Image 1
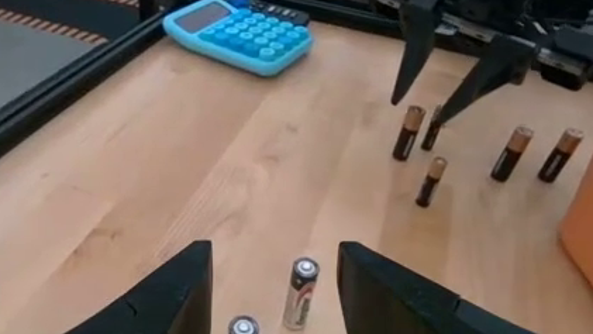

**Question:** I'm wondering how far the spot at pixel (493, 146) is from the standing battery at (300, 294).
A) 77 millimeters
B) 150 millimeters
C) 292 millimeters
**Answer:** C

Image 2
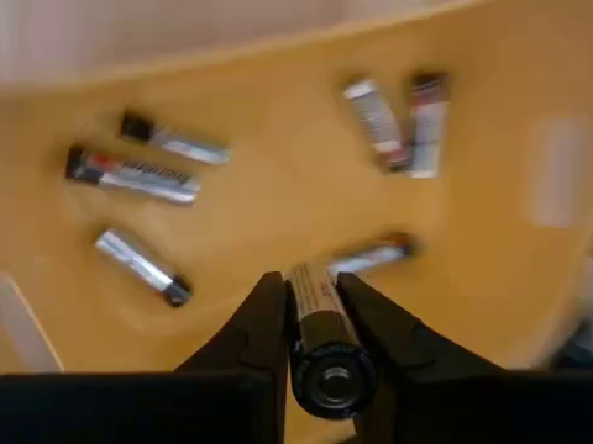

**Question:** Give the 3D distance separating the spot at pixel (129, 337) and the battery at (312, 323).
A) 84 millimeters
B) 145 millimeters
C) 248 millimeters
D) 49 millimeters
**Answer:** B

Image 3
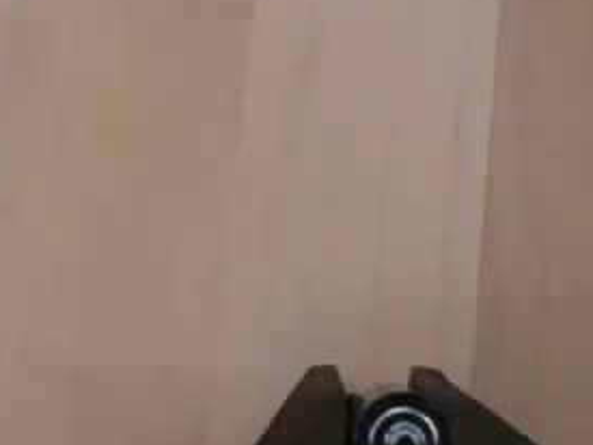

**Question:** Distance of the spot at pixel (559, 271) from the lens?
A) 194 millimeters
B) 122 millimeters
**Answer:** B

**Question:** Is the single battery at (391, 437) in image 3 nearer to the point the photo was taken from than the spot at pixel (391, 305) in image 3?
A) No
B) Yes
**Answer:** B

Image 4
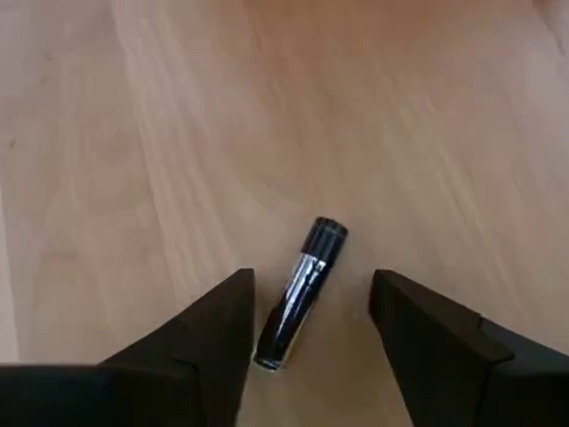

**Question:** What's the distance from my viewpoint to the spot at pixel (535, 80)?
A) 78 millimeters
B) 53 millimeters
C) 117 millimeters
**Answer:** C

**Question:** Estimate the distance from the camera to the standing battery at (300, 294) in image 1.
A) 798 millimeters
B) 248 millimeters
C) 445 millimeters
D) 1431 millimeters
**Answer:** B

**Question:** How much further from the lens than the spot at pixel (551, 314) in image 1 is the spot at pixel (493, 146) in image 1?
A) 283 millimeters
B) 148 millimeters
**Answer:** B

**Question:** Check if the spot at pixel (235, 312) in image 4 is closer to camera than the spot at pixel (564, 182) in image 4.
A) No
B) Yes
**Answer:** B

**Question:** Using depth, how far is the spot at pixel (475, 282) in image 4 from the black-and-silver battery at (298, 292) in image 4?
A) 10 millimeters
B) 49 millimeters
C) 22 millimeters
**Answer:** B

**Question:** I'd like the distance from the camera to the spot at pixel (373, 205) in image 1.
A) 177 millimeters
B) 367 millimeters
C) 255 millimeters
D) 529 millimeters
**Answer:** B

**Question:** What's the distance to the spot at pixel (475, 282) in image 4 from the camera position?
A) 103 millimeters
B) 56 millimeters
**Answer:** A

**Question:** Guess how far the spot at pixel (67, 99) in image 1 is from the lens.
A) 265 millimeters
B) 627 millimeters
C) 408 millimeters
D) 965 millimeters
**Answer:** C

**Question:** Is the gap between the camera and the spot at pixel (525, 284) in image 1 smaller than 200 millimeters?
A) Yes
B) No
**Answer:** B

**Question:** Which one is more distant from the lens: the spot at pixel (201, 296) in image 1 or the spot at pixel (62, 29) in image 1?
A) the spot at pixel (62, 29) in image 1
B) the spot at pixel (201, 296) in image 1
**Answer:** A

